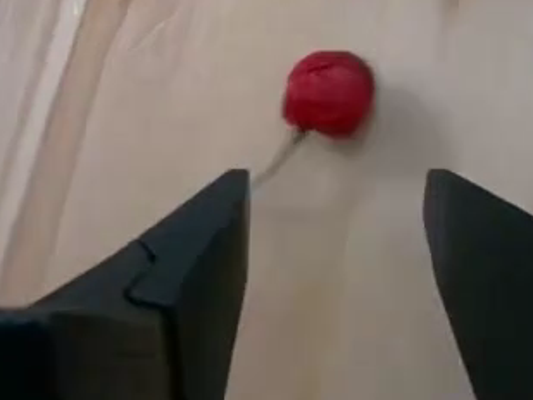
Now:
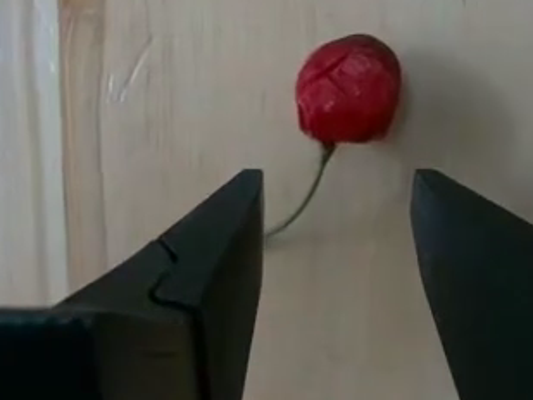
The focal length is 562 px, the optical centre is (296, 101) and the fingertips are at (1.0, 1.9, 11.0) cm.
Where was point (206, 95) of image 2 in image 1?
[207, 68]
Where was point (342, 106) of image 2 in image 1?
[323, 99]
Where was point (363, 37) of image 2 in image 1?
[352, 54]
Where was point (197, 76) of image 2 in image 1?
[203, 51]
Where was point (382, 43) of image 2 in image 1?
[366, 63]
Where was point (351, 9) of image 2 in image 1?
[347, 32]
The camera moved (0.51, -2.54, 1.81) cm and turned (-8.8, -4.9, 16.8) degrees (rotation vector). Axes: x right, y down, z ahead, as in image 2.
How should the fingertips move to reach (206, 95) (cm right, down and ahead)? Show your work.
Match in image 1: (207, 68)
Lens distortion: small
With the camera's turn undone = (207, 68) rotated by (8.8, 4.9, -16.8) degrees = (236, 3)
Disparity in y = 3 - 95 = -92 px
Pixels from centre = 3 - 101 = -98 px
Depth = (focal length · move down - pixels from centre · move ahead) / disparity = (562 · (-2.54) - (-98) · 1.81) / (-92) = (-1427.48 - (-177.38)) / (-92) = -1250.1 / (-92) = 13.6 cm
Right of the camera = (x - centre x) · depth / focal length = (206 - 296) · 13.6 / 562 = -2.2 cm
Down from the camera = (y - centre y) · depth / focal length = (95 - 101) · 13.6 / 562 = -0.1 cm
Offset = (right, down, depth) - fingertips = (-2.2, -0.1, 13.6) - (1.0, 1.9, 11.0) = (-3.2, -2.0, 2.6) cm
Would the fingertips close on that exact spot? no
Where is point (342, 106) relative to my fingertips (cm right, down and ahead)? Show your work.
Match in image 1: (323, 99)
Lens distortion: small
With the camera's turn undone = (323, 99) rotated by (8.8, 4.9, -16.8) degrees = (357, -2)
Disparity in y = -2 - 106 = -108 px
Pixels from centre = -2 - 101 = -103 px
Depth = (focal length · move down - pixels from centre · move ahead) / disparity = (562 · (-2.54) - (-103) · 1.81) / (-108) = (-1427.48 - (-186.43)) / (-108) = -1241.05 / (-108) = 11.5 cm
Right of the camera = (x - centre x) · depth / focal length = (342 - 296) · 11.5 / 562 = 0.9 cm
Down from the camera = (y - centre y) · depth / focal length = (106 - 101) · 11.5 / 562 = 0.1 cm
Offset = (right, down, depth) - fingertips = (0.9, 0.1, 11.5) - (1.0, 1.9, 11.0) = (-0.1, -1.8, 0.5) cm
Would the fingertips close on that exact spot? maybe
